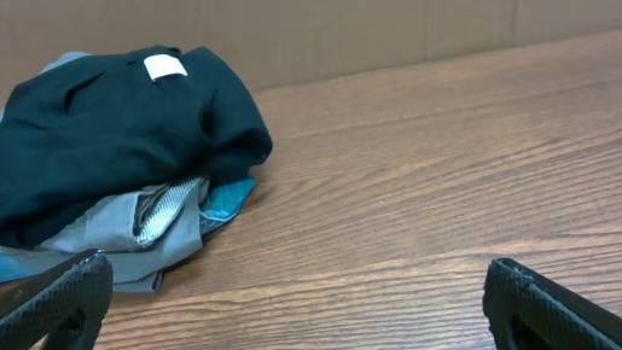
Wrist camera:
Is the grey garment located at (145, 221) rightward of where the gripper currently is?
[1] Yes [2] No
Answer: [2]
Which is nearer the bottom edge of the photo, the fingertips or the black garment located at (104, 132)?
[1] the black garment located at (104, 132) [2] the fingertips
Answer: [2]
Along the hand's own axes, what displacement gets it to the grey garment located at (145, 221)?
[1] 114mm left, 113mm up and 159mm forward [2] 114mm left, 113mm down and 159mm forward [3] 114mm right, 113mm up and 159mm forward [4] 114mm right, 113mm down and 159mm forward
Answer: [2]
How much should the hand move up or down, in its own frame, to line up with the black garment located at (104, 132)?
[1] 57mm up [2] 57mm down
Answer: [2]
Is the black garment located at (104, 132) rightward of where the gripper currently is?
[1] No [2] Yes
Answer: [1]
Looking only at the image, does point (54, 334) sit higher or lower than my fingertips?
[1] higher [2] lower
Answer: [2]
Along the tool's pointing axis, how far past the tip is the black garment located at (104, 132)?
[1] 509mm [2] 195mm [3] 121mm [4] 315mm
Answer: [2]
